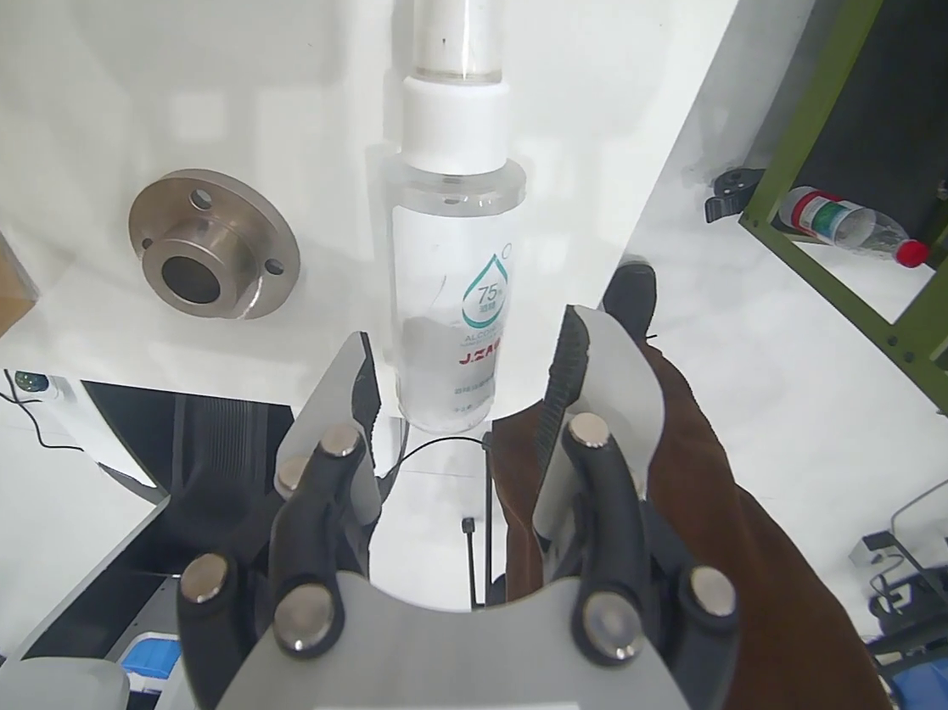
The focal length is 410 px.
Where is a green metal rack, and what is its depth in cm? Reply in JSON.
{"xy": [875, 162], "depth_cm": 56.9}
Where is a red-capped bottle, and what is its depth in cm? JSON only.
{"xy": [853, 229], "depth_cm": 54.5}
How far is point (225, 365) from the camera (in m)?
0.187
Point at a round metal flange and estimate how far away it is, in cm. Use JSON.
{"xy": [211, 243], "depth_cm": 12.5}
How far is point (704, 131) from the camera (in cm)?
66.2
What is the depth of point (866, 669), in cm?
32.8
